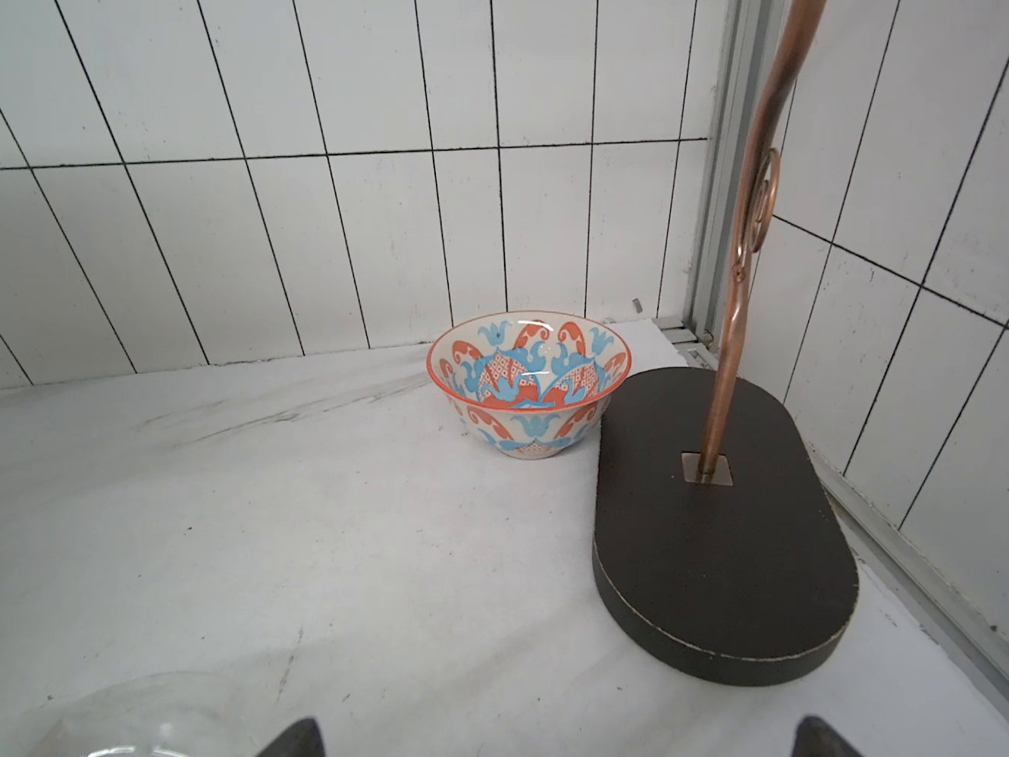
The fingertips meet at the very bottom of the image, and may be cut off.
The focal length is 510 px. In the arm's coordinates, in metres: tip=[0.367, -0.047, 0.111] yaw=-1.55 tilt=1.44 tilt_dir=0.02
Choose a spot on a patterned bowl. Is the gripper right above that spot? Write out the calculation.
Patterned bowl: pixel (532, 381)
Going straight down, the gripper lands: below the image
Error right in the image ≈ -0.024 m
Error up in the image ≈ 0.281 m
Image right, in the arm's axes = (cos(yaw), sin(yaw)) = (cos(-1.55), sin(-1.55)) = (0.021, -1.000)
Image up, in the arm's axes = (-sin(yaw), cos(yaw)) = (1.000, 0.021)
Move = error right × image right + error up × image up = -0.024 × (0.021, -1.000) + 0.281 × (1.000, 0.021) = (0.280, 0.030) m
Goal = tip + move = (0.367, -0.047) + (0.280, 0.030) = (0.647, -0.017) m
Distance to move = √(0.280² + 0.030²) = 0.282 m
Lined up (within 0.02 m)? 0.282 ≥ 0.02, so no
